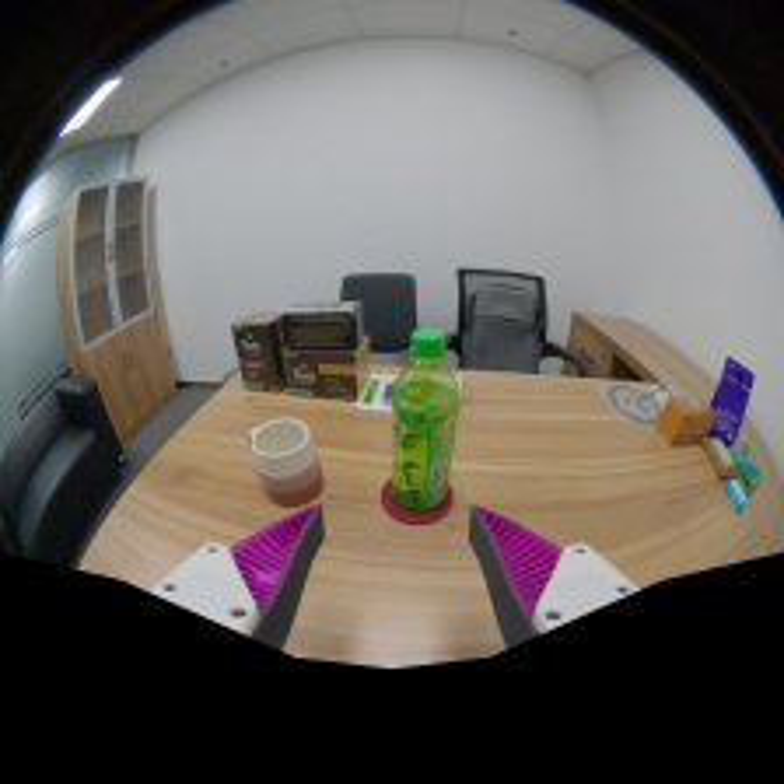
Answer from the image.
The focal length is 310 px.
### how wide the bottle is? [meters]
0.058 m

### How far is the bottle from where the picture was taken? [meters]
0.274 m

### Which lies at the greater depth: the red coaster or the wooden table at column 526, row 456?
the wooden table

